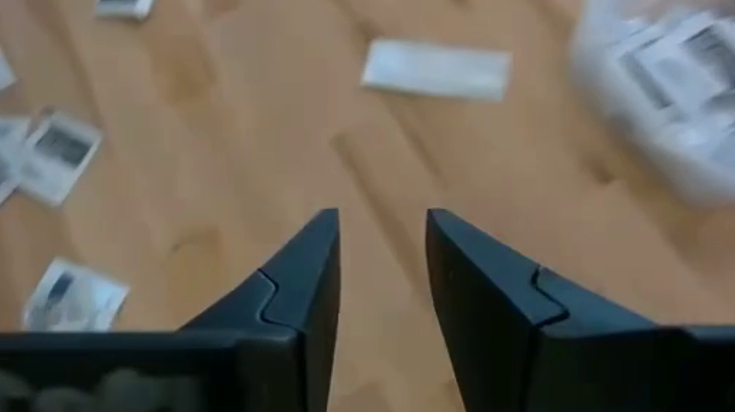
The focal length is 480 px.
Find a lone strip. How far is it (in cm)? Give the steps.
Pixel: (437, 68)
Edges: (365, 61), (506, 78)
Size in pixels = sqrt((506 - 365)^2 + (78 - 61)^2) = 142 px
Actual size ≈ 9.2 cm
Distance from the camera = focal length * actual size / size in pixels = 480 * 9.2 / 142 = 31.1 cm
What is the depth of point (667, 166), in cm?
25.2
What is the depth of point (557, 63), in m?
0.299
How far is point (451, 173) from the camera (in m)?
0.286
